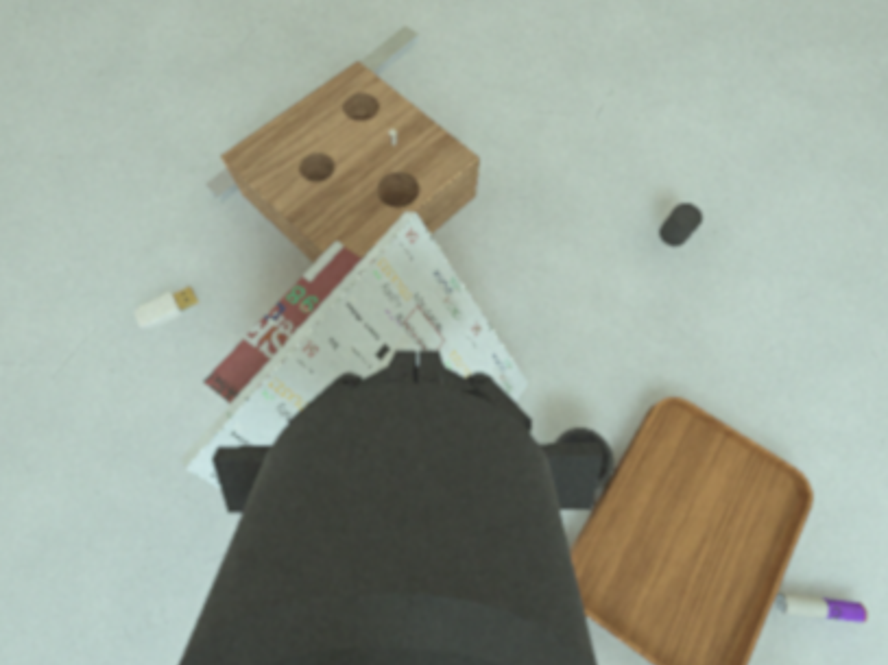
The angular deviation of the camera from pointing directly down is 21°.
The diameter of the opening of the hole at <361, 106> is 25 mm.
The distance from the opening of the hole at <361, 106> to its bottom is 20 mm.
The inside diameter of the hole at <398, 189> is 28 mm.
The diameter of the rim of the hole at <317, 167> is 23 mm.
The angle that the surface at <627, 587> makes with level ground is 0°.
